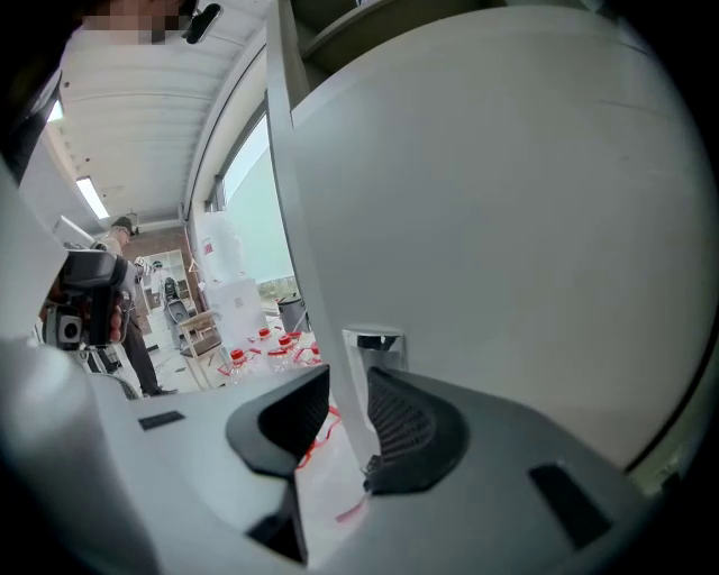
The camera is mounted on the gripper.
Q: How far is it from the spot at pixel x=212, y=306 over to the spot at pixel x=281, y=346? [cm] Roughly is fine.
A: About 63cm apart.
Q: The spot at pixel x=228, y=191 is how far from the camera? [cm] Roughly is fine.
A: 195cm, roughly.
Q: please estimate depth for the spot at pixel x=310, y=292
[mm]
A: That's 126mm.
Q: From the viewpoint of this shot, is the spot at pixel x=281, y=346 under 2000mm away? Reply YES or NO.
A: YES
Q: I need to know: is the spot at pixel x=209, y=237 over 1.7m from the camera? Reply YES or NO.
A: NO
